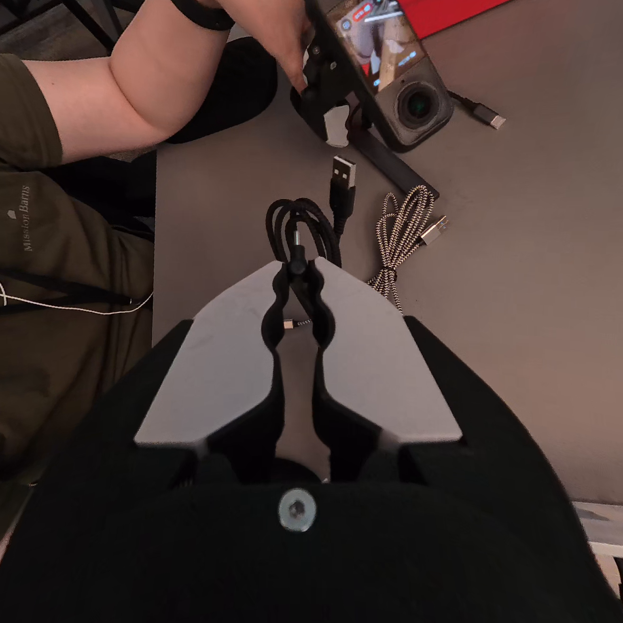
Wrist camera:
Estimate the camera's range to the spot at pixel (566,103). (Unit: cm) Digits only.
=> 29.1
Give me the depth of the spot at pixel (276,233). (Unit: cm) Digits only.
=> 19.0
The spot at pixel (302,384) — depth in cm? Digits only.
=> 32.3
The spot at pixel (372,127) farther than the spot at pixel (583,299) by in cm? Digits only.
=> 7.5
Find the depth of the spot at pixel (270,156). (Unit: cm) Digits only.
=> 37.9
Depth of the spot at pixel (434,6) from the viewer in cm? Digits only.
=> 30.6
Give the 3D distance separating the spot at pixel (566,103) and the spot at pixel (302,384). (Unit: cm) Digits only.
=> 36.0
